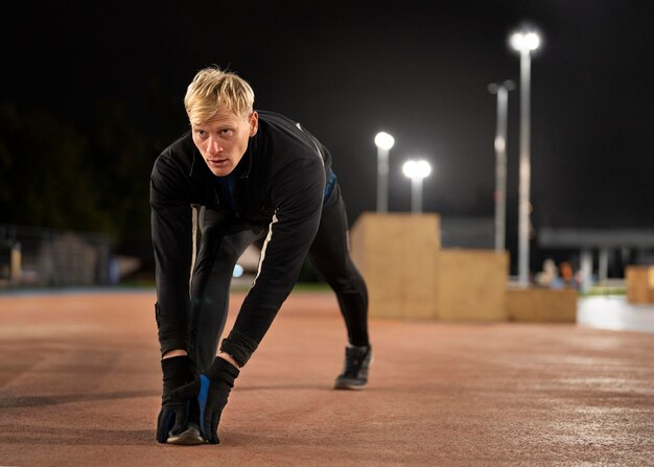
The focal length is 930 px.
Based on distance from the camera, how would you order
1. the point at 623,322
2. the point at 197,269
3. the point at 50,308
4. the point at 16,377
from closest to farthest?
the point at 197,269, the point at 16,377, the point at 623,322, the point at 50,308

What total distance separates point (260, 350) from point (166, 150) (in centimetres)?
566

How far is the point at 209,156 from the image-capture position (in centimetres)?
399

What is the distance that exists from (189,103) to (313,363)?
15.7 feet

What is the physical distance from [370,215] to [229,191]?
13.0 m

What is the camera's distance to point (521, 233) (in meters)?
27.7

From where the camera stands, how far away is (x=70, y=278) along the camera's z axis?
132 ft

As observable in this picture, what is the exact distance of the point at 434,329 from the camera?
45.9 feet

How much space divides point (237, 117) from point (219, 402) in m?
1.22

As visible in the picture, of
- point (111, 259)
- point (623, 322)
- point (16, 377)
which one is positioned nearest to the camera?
point (16, 377)

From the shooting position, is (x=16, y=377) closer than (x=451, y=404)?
No

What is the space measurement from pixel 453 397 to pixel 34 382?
288 centimetres

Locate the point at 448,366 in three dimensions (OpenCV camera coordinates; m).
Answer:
(1.08, 1.18, 8.24)

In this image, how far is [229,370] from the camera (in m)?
3.98

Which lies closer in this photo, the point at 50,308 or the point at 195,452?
the point at 195,452

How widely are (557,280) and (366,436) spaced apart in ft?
117

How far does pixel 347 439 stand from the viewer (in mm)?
4344

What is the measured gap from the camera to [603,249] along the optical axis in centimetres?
7394

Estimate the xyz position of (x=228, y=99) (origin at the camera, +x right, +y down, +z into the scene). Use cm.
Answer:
(-41, -56, 391)

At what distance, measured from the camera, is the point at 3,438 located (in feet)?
13.9

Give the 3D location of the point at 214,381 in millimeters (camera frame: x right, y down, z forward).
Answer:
(-478, 632, 3963)

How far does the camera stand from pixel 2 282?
32500mm

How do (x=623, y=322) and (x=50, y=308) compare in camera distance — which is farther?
(x=50, y=308)
